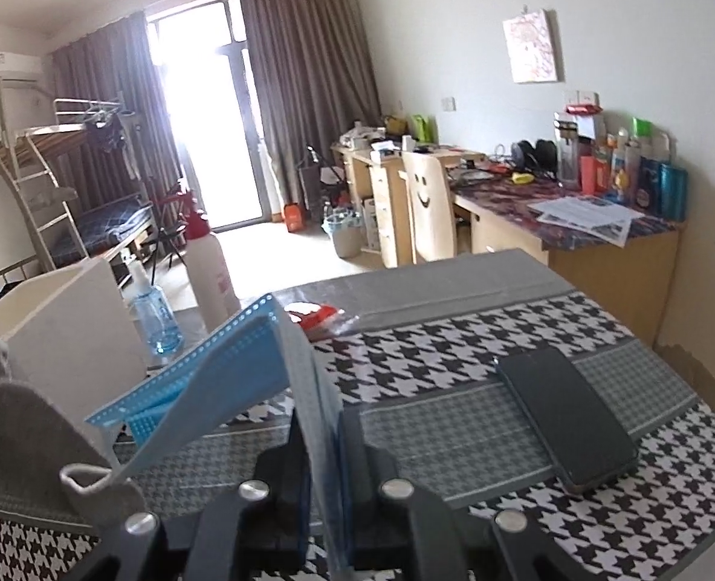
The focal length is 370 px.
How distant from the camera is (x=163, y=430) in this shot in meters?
0.102

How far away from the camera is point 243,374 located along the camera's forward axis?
11.5cm

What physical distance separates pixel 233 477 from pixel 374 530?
0.800 ft

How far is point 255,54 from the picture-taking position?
306.5 centimetres

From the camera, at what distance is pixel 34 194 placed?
58.59 inches

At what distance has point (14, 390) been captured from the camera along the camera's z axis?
0.115 m

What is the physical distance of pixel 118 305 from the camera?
13.56 inches

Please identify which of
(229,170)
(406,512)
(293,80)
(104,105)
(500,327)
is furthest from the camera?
(229,170)

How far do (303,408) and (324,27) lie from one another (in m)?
4.045

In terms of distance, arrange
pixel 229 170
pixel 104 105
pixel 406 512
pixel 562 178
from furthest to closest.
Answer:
pixel 229 170 → pixel 104 105 → pixel 562 178 → pixel 406 512

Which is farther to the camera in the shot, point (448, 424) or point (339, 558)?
point (448, 424)

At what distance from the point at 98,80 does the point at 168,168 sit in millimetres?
1383

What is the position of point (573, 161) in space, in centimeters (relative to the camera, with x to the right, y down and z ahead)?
(68.9, -41.8, 98.3)

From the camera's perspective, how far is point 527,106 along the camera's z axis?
4.382 feet

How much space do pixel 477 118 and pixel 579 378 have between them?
185.4cm

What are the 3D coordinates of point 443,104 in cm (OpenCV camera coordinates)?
(56.6, -119.6, 212.2)

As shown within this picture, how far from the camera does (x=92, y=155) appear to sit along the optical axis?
303.9 centimetres

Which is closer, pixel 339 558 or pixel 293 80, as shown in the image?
pixel 339 558

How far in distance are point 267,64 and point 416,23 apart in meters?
1.745

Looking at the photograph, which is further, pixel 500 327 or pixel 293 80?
pixel 293 80

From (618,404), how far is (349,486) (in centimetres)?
32.0

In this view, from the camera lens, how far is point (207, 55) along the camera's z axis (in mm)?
3089

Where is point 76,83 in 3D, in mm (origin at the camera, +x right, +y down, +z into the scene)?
(-2919, -2352, 2659)
